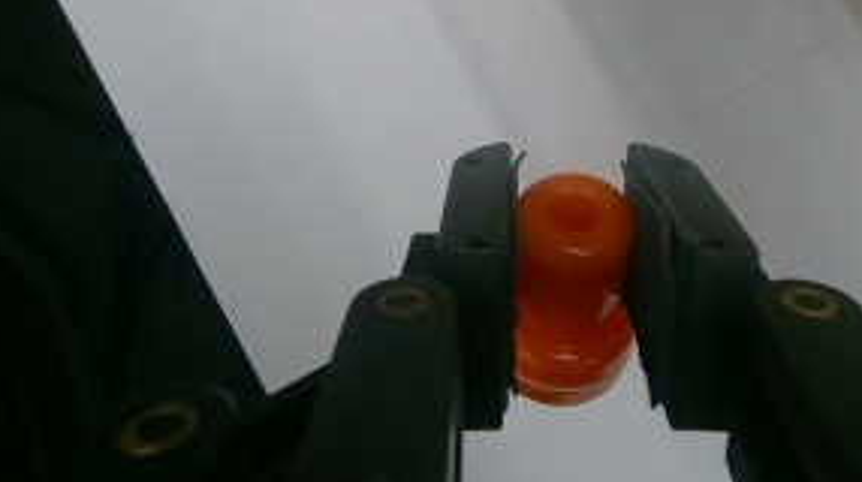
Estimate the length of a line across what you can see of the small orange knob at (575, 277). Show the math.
Real size ~ 3.9 cm
Opposite edges: (575, 173), (575, 402)
Apparent size = 402 - 173 = 229 px
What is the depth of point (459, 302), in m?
0.078
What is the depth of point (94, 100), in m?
0.376
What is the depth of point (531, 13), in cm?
28.7
